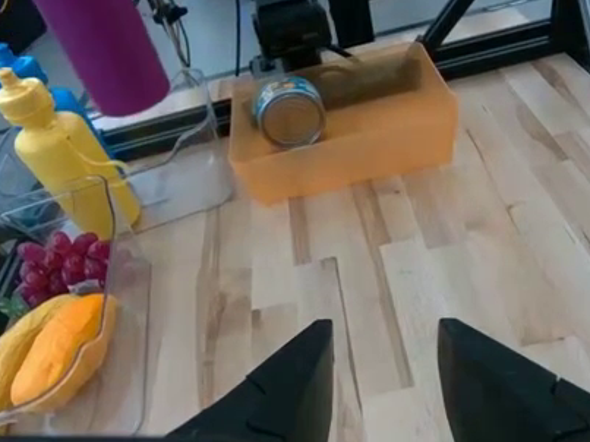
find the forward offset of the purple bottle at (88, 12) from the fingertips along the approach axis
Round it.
Around 0.30 meters.
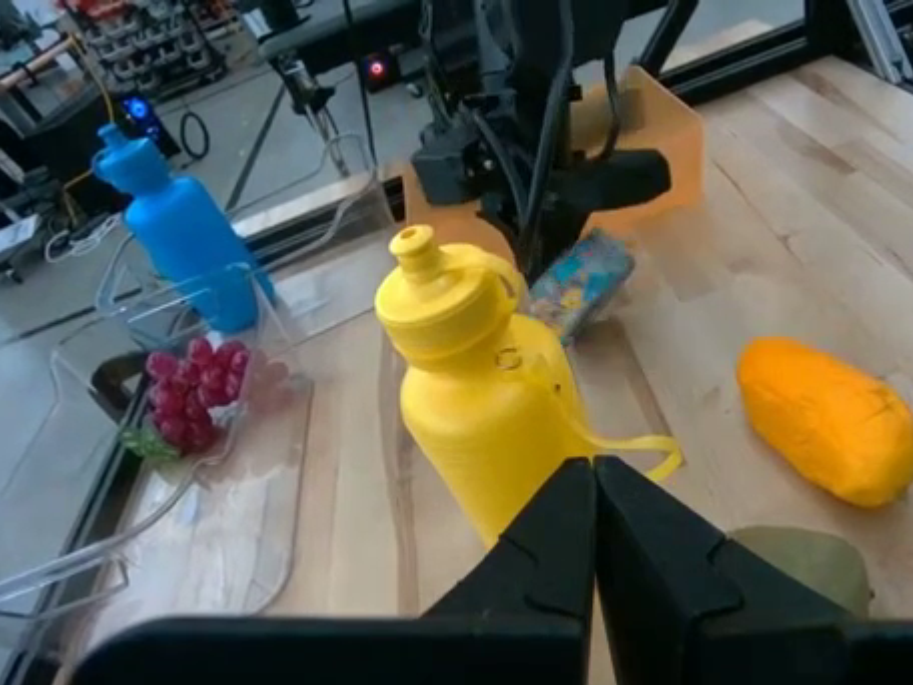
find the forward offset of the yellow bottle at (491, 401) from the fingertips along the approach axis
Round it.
Around 0.13 meters.
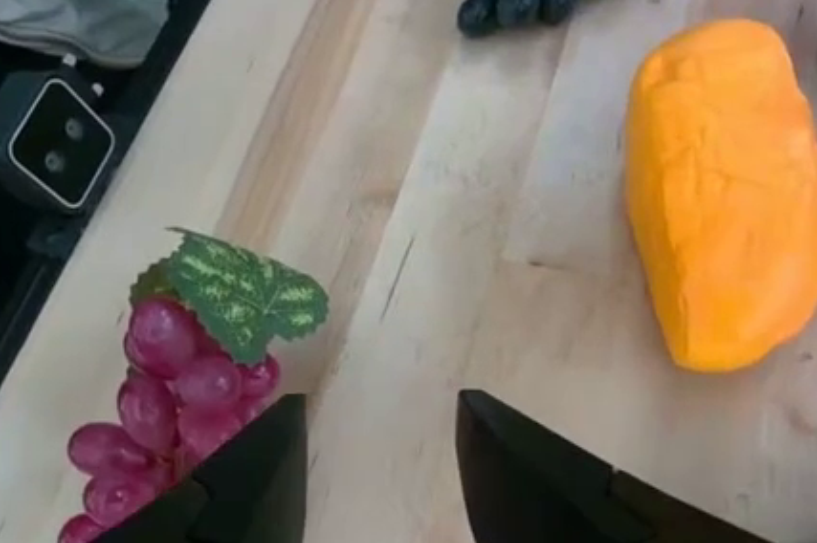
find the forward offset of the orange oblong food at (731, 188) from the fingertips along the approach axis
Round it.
Around 0.07 meters.
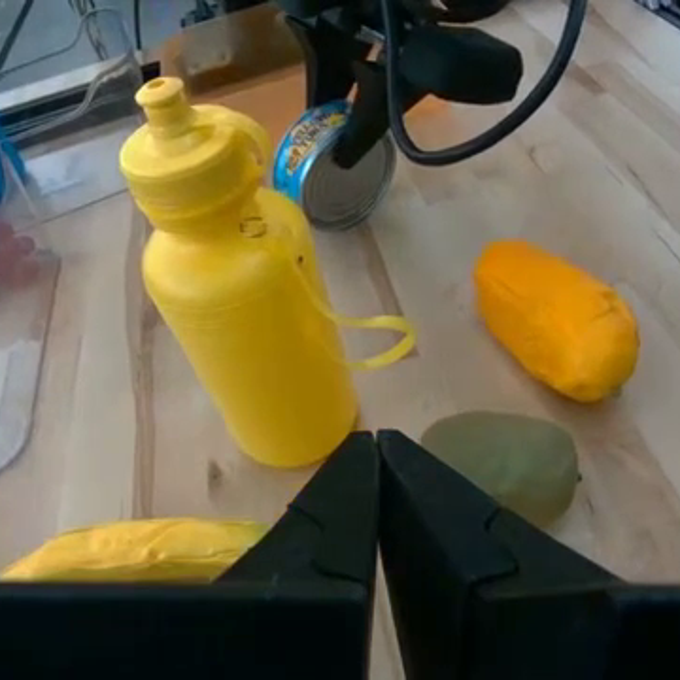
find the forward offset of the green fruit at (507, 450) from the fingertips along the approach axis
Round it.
Around 0.13 meters.
